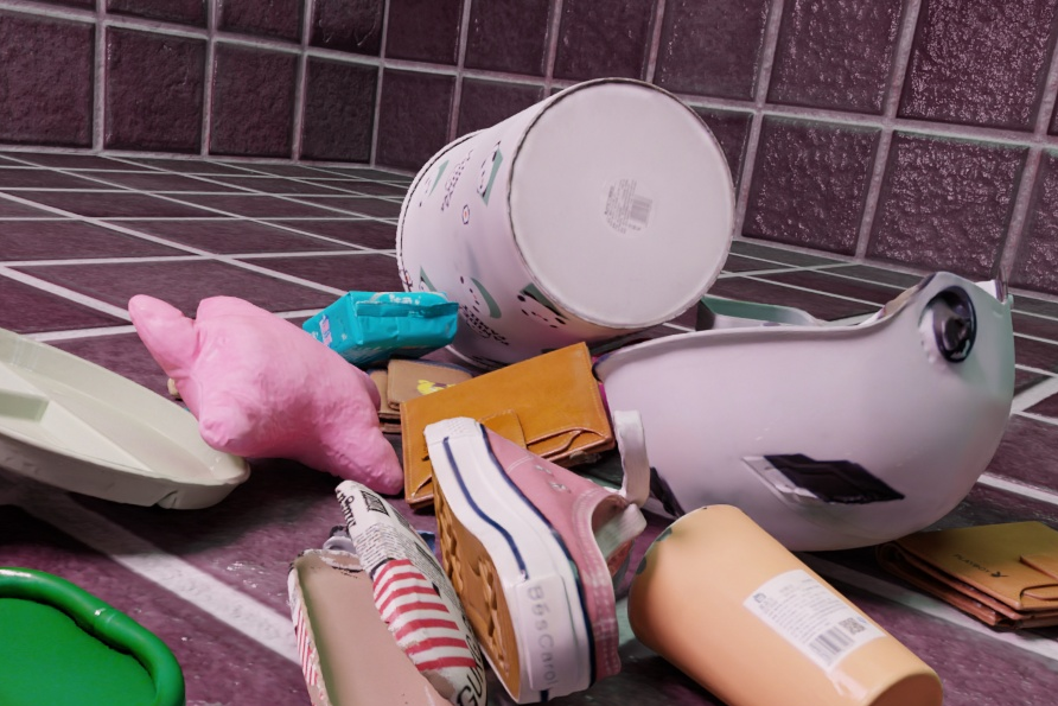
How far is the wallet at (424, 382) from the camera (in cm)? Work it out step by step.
Edges: (382, 430), (465, 369)
Physical size ≈ 8.0 cm
Size in pixels = √((465 - 382)² + (430 - 369)²) = 103 px
Focal length ≈ 1090 px
Depth = focal length × physical size / size in pixels = 1090 × 8.0 / 103 = 84.7 cm
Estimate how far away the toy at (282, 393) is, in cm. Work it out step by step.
Edges: (130, 299), (401, 488)
Physical size ≈ 20.6 cm
Size in pixels = √((401 - 130)² + (488 - 299)²) = 330 px
Depth = focal length × physical size / size in pixels = 1090 × 20.6 / 330 = 68.0 cm
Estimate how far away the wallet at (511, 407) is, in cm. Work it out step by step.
Edges: (402, 457), (604, 396)
Physical size ≈ 13.2 cm
Size in pixels = √((604 - 402)² + (457 - 396)²) = 211 px
Depth = focal length × physical size / size in pixels = 1090 × 13.2 / 211 = 68.2 cm
